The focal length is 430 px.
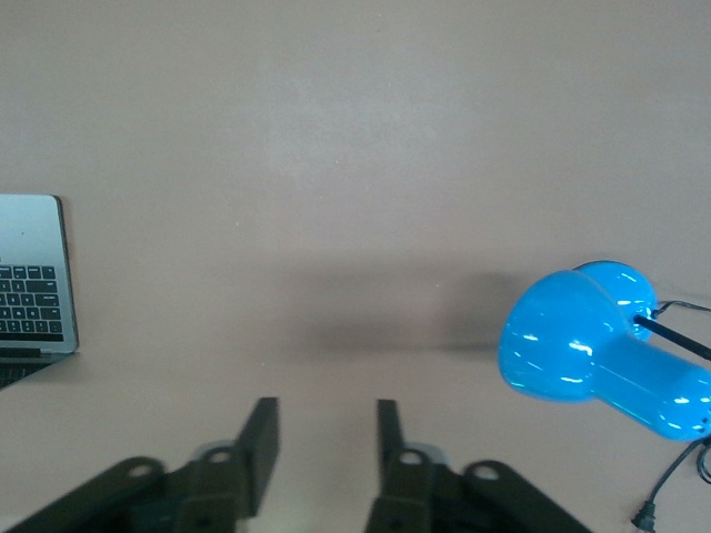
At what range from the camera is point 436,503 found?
10.5 centimetres

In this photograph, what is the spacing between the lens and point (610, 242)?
0.544m

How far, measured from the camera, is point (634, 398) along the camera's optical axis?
0.285 m

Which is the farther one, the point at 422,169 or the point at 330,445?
the point at 330,445

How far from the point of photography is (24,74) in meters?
0.519

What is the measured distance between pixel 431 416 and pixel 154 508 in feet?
1.752

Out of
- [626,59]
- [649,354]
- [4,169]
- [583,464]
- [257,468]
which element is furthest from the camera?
[583,464]

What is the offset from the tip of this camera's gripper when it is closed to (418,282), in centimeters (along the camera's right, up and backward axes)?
(8.8, 4.1, -39.5)

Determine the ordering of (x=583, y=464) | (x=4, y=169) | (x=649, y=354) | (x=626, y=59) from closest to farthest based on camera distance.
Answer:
(x=649, y=354)
(x=626, y=59)
(x=4, y=169)
(x=583, y=464)

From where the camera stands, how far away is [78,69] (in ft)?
1.695

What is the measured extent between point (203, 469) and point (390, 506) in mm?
53

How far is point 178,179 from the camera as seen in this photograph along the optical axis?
0.539 meters

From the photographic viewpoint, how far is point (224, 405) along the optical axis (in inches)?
23.46

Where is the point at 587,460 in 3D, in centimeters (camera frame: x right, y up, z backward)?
(32.4, -27.2, -60.2)

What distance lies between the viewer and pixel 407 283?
0.559 meters

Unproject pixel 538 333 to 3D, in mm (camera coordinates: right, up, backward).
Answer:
(139, -51, -332)

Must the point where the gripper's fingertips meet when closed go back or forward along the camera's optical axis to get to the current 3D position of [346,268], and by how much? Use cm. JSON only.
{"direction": "forward", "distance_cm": 39.3}

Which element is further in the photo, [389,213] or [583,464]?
[583,464]

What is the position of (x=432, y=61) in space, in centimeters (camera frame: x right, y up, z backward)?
(8.8, 24.5, -50.7)

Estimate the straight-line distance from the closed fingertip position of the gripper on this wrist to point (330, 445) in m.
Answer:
0.482

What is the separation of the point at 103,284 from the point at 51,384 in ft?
0.560

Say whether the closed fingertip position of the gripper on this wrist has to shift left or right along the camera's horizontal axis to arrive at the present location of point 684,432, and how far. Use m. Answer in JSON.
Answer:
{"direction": "right", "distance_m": 0.218}

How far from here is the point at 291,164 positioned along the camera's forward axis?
0.533 meters

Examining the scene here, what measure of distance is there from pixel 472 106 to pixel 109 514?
20.75 inches

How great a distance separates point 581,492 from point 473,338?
0.942ft

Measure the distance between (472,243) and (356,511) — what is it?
42.1 centimetres
